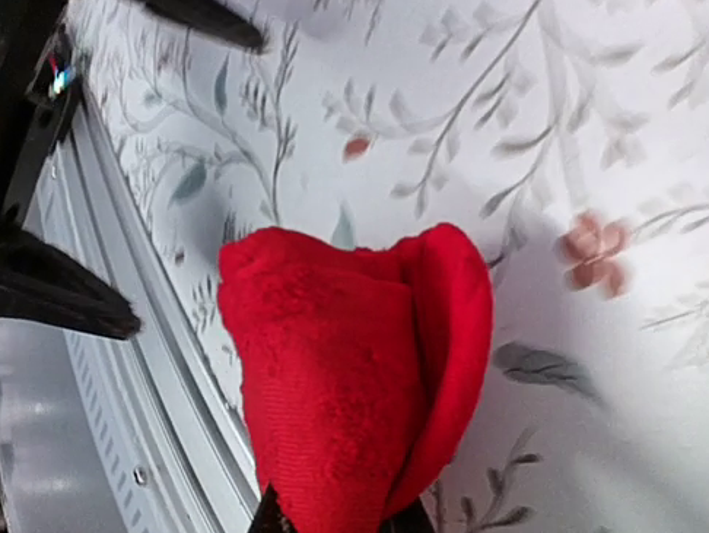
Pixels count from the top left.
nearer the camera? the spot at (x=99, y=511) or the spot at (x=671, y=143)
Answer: The closer one is the spot at (x=671, y=143).
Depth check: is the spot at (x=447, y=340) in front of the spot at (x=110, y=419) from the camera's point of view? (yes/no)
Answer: yes
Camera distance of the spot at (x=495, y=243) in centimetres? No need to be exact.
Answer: Depth: 12 centimeters.
